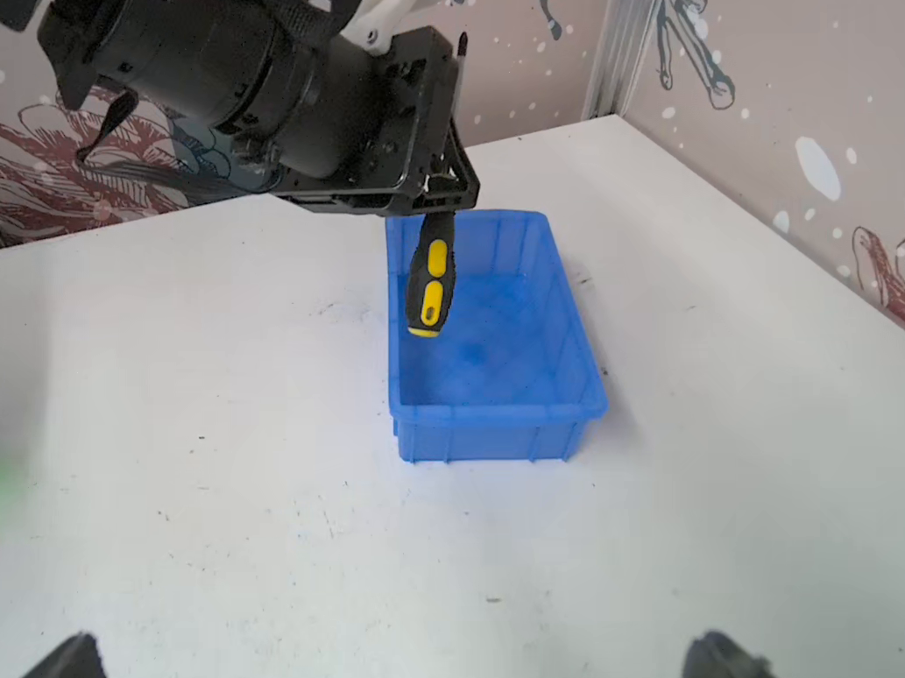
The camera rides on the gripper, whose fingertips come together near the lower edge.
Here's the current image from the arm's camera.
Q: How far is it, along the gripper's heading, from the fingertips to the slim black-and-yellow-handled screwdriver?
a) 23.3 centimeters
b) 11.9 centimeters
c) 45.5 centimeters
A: a) 23.3 centimeters
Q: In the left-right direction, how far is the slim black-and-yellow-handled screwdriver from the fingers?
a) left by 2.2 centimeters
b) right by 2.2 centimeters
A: b) right by 2.2 centimeters
